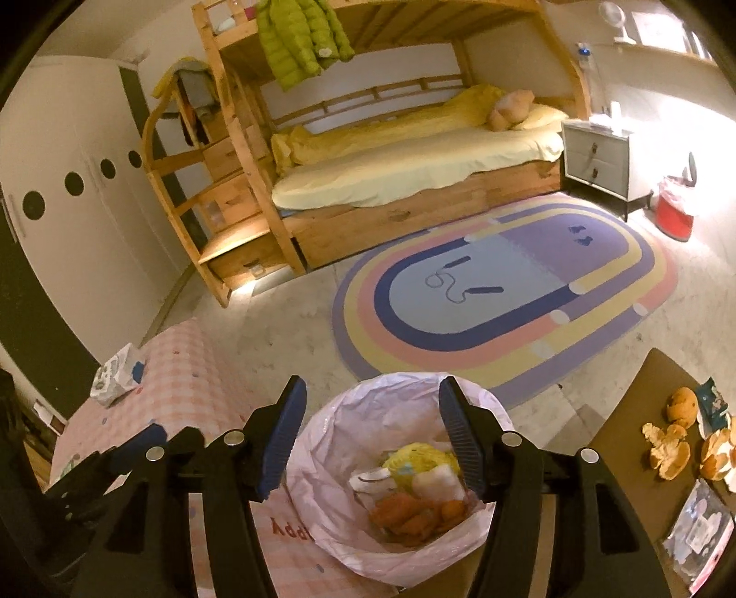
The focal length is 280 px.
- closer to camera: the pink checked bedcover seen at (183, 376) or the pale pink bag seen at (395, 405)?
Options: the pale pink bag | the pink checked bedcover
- the pink checked bedcover
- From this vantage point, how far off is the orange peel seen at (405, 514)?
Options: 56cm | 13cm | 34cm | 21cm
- 34cm
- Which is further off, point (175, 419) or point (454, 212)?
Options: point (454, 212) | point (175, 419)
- point (454, 212)
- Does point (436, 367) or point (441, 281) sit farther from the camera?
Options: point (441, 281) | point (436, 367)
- point (441, 281)
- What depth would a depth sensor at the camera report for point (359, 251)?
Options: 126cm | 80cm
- 126cm
